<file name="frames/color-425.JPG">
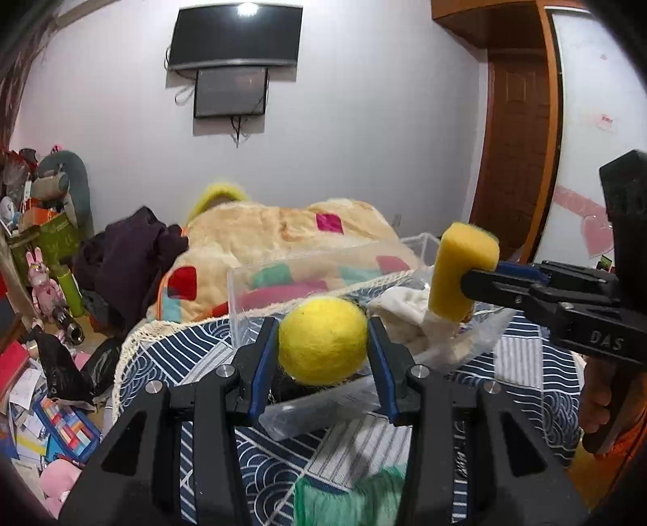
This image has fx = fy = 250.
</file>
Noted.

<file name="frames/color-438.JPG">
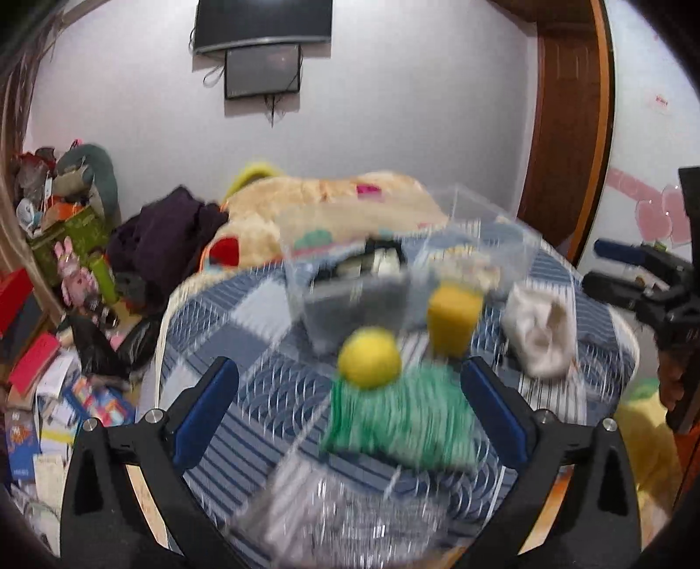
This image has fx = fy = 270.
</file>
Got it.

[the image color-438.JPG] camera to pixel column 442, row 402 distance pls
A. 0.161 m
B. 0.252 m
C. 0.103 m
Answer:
A.
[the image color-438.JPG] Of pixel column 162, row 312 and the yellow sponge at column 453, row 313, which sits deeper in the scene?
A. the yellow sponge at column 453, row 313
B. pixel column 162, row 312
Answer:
B.
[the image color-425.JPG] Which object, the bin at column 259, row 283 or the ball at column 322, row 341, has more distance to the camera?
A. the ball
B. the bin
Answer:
B.
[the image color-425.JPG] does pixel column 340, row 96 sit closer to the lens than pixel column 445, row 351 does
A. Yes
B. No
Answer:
B.
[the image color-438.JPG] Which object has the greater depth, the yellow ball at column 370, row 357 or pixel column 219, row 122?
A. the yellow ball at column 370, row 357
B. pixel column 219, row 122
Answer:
B.
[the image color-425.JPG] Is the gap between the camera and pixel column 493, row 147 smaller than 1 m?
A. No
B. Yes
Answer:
A.
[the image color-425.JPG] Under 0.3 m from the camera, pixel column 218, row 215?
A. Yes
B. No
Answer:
B.
